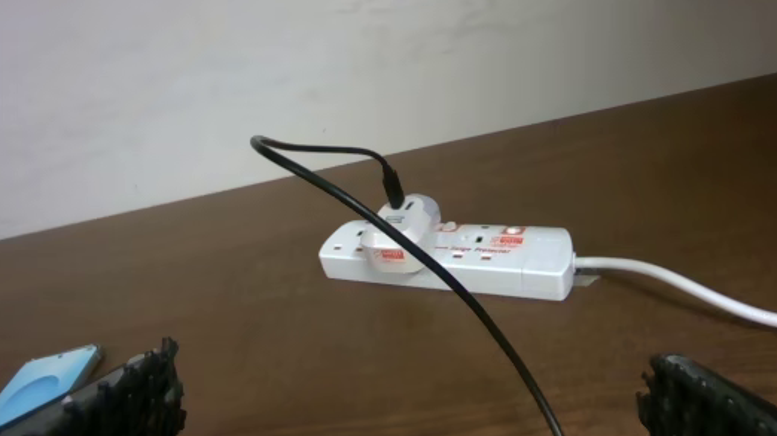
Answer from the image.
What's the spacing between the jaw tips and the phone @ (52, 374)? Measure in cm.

41.0 centimeters in a straight line.

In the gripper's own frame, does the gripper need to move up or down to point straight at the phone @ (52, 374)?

It's down in the gripper's frame.

